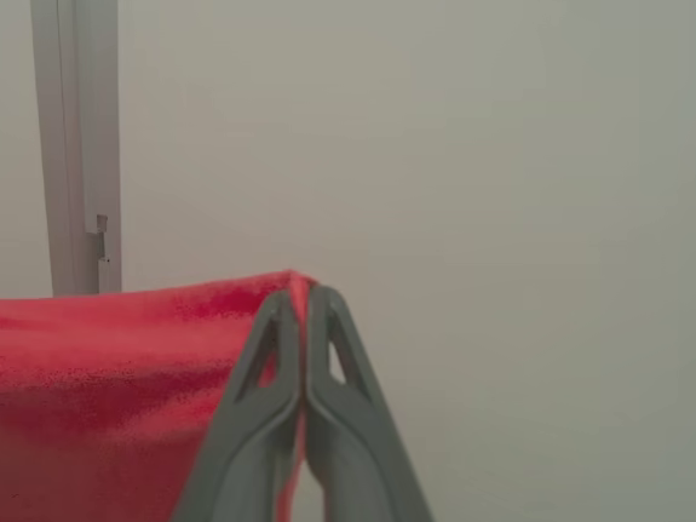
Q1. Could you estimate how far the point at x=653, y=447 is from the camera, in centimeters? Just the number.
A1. 40.9

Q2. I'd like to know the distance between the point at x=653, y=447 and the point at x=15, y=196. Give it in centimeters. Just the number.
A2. 47.1

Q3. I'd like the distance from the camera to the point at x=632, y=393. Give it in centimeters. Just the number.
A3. 39.7

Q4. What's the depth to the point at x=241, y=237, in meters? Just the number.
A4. 0.392

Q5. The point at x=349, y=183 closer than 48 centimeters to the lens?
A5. Yes.

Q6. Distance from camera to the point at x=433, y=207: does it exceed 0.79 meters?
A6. No.

